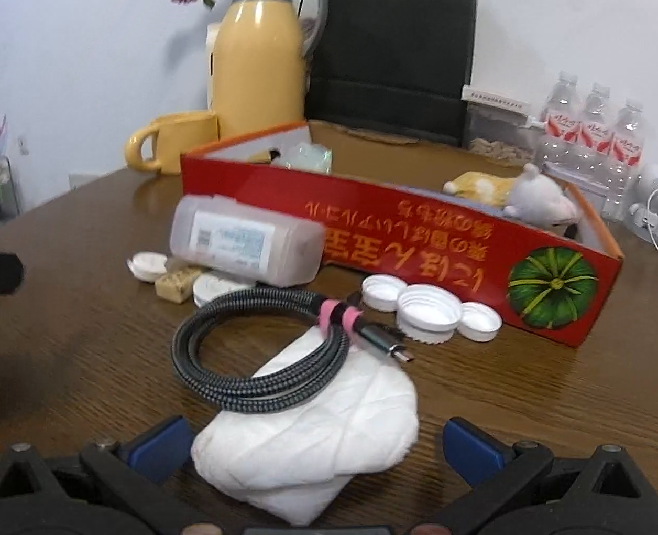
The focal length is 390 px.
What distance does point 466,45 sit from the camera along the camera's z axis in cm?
48.2

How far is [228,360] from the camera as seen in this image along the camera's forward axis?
0.192 meters

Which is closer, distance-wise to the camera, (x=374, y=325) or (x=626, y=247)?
(x=374, y=325)

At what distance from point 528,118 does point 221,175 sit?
42.8cm

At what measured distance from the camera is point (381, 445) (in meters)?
0.134

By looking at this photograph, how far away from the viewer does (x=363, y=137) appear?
0.454 m

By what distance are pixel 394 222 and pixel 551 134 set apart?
47.8cm

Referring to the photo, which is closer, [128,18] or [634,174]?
[634,174]

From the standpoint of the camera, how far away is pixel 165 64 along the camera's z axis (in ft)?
2.707

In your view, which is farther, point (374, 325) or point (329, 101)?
point (329, 101)

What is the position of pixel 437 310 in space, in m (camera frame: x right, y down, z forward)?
(0.063, 0.024, 0.219)

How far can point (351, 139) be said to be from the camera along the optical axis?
45.9cm

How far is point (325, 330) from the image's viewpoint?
19.3cm

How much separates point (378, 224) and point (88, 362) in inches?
7.58

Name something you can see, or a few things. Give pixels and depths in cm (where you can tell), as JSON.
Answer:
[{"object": "coiled grey braided cable", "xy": [260, 347]}, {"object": "clear plastic bottle", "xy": [245, 248]}, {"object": "crumpled white tissue", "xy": [317, 439], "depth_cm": 13.2}, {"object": "red cardboard box", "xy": [421, 253], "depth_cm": 24.4}]

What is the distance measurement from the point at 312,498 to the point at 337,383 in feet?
0.177

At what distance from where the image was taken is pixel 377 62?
0.559 meters

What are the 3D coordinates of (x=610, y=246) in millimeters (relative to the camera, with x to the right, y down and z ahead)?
(185, -21, 209)
